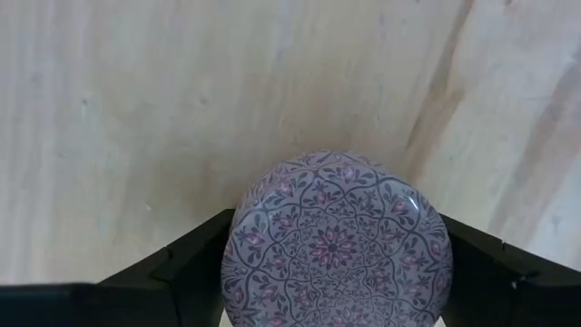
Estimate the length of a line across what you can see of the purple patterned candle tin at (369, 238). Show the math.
Actual size ≈ 5.4 cm
Opposite edges: (229, 238), (448, 238)
Size in pixels = 448 − 229 = 219 px
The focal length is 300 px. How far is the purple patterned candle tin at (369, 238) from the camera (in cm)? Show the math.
Depth = focal length × actual size ÷ size in pixels = 300 × 5.4 ÷ 219 = 7.4 cm
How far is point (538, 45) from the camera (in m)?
0.104
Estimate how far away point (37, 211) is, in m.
0.105
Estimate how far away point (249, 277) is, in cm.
7.2
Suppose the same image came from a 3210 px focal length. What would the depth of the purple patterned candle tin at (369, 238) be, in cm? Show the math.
Depth = focal length × actual size ÷ size in pixels = 3210 × 5.4 ÷ 219 = 79.2 cm
